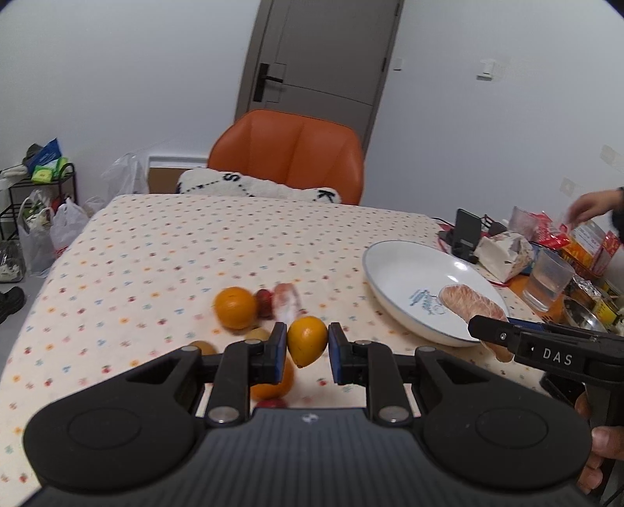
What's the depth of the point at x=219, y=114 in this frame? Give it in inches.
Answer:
~58.5in
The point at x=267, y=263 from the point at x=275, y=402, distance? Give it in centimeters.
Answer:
~20.8cm
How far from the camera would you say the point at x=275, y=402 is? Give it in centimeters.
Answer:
~18.2cm
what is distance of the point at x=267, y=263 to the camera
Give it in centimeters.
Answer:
~36.5cm
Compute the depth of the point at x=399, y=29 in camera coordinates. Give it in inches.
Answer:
~54.9in
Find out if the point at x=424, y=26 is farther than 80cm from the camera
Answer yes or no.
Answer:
yes
